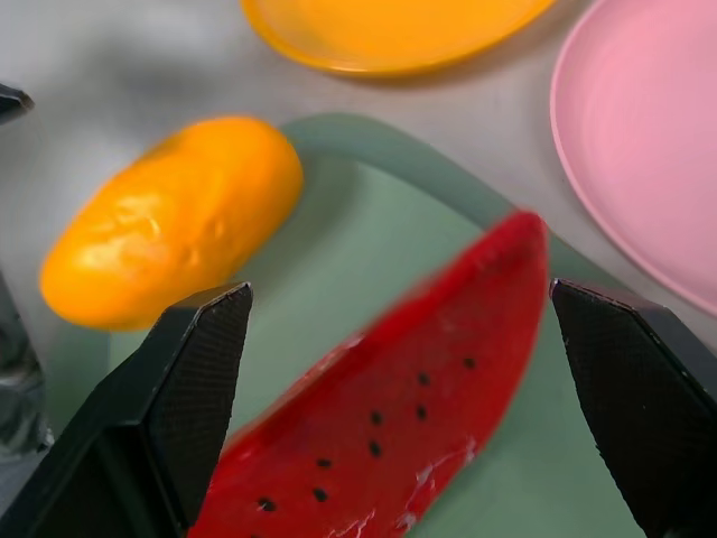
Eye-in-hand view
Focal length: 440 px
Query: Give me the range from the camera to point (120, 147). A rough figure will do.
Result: 26 centimeters.
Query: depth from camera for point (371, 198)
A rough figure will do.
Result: 20 centimeters.
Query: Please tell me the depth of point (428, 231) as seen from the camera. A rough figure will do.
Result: 19 centimeters.
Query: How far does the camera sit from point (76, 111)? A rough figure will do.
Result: 28 centimeters.
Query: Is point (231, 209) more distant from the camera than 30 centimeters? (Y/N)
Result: N.
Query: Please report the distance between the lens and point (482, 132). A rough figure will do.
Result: 21 centimeters.
